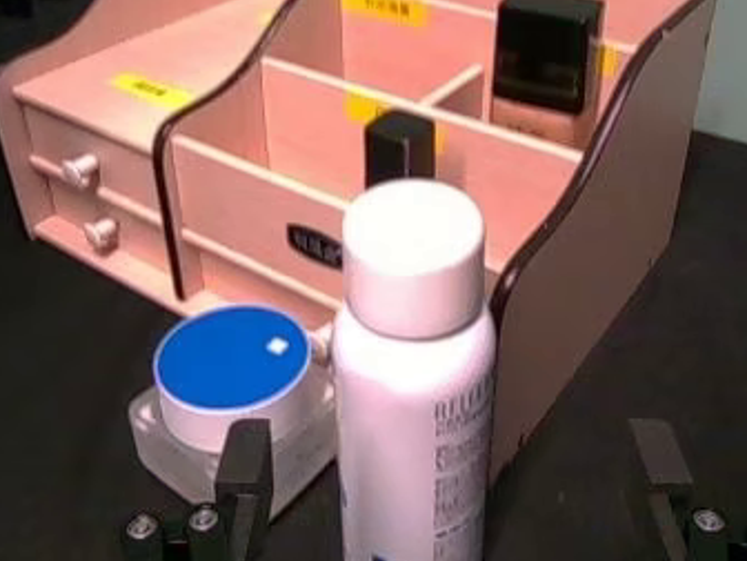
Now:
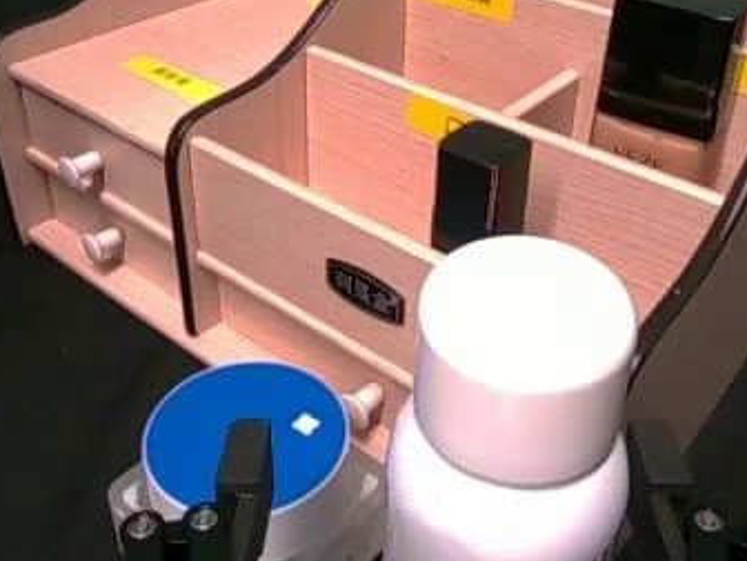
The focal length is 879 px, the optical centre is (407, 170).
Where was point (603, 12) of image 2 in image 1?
[493, 17]
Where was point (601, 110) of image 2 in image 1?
[496, 95]
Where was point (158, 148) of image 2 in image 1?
[146, 147]
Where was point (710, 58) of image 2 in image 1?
[577, 50]
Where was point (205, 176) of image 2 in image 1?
[186, 168]
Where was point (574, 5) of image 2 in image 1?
[473, 13]
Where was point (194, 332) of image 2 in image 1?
[183, 298]
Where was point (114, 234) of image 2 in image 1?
[110, 223]
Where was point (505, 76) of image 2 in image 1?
[423, 73]
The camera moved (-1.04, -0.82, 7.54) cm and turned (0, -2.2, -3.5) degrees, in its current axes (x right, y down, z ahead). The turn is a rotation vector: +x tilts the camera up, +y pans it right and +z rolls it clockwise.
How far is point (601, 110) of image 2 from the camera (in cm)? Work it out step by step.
Same point in image 1: (496, 95)
Lens distortion: small
Corrected for the turn = (496, 95) rotated by (0, 2.2, 3.5) degrees = (535, 101)
Parallax in x = 535 - 601 = -66 px
Pixels from centre = 535 - 407 = 128 px
Depth = (focal length * move right - pixels from centre * move ahead) / parallax = (879 * (-1.04) - 128 * 7.54) / (-66) = (-914.16 - 965.12) / (-66) = -1879.28 / (-66) = 28.5 cm
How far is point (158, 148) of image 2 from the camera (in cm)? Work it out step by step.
Same point in image 1: (146, 147)
Lens distortion: small
Corrected for the turn = (146, 147) rotated by (0, 2.2, 3.5) degrees = (184, 133)
Parallax in x = 184 - 158 = 26 px
Pixels from centre = 184 - 407 = -223 px
Depth = (focal length * move right - pixels from centre * move ahead) / parallax = (879 * (-1.04) - (-223) * 7.54) / 26 = (-914.16 - (-1681.42)) / 26 = 767.26 / 26 = 29.5 cm
